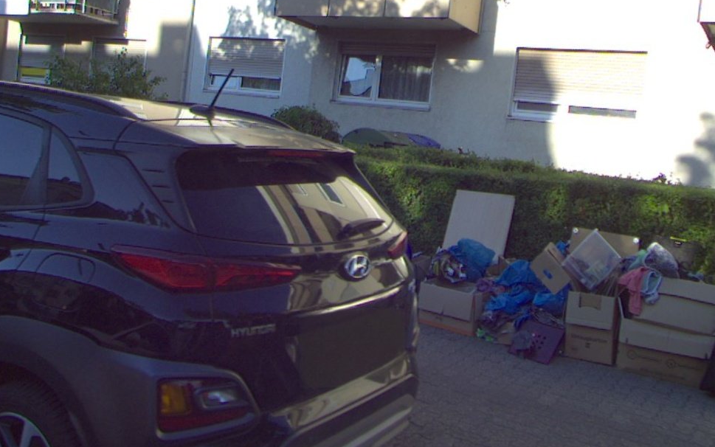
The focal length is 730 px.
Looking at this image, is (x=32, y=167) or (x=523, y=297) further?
(x=523, y=297)

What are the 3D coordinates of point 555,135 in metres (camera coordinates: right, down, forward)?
(3.78, -1.63, 13.82)

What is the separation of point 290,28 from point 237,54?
179cm

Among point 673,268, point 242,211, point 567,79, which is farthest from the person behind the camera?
point 567,79

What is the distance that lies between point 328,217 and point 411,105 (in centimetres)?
1318

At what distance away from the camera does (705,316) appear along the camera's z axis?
517 cm

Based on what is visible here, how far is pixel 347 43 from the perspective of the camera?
16240mm

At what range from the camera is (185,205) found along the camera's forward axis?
225 cm

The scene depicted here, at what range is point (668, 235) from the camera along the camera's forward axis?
234 inches

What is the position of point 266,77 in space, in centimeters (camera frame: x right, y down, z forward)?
(-223, -344, 1756)

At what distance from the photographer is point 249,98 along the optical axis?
1774 cm

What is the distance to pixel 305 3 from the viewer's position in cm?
1488

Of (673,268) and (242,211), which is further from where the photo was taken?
(673,268)

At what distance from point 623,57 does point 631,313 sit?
8881 mm

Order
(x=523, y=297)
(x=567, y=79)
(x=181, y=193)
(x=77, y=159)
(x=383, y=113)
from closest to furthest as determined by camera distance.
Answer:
(x=181, y=193), (x=77, y=159), (x=523, y=297), (x=567, y=79), (x=383, y=113)

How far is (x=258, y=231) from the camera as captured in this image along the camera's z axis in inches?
102

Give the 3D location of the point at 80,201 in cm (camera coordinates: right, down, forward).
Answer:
(-89, -7, 234)

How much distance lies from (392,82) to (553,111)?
380 centimetres

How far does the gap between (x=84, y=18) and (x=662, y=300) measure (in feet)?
58.8

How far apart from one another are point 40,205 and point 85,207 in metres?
0.16

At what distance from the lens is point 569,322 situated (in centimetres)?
580

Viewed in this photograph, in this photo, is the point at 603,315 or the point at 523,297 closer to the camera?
the point at 603,315

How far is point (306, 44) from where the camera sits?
55.1 feet
